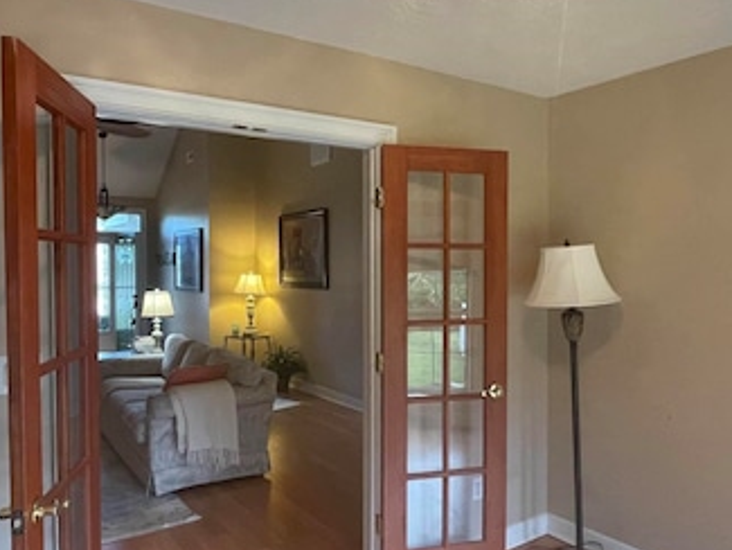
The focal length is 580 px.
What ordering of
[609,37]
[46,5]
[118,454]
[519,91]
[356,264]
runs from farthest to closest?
1. [356,264]
2. [118,454]
3. [519,91]
4. [609,37]
5. [46,5]

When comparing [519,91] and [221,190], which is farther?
[221,190]

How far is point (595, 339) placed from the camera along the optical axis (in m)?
3.04

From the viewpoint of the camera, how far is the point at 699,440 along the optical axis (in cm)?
263

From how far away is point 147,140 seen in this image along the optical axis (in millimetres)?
7566

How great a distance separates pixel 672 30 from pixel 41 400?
2.62 m

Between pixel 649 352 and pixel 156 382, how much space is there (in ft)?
12.4

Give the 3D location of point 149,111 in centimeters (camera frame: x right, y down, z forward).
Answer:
(-77, -58, 203)

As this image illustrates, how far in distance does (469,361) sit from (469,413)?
0.25 meters

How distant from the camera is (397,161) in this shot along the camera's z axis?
2590mm

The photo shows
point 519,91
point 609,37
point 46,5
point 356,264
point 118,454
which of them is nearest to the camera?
point 46,5

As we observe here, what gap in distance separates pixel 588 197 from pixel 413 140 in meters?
1.02

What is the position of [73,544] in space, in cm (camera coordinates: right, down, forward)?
(-88, 81, 172)

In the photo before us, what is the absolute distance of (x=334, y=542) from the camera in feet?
10.4

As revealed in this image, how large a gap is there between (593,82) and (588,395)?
1625 millimetres

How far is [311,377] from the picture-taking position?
6.84m

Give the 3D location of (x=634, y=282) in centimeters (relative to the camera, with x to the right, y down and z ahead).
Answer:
(132, 4, 288)

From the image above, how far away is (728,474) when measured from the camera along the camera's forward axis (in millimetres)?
2522

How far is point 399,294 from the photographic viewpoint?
8.56ft

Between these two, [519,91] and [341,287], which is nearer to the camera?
[519,91]

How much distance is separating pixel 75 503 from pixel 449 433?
1.63 meters

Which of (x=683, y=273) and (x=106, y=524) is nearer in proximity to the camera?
(x=683, y=273)

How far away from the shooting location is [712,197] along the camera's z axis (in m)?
2.57
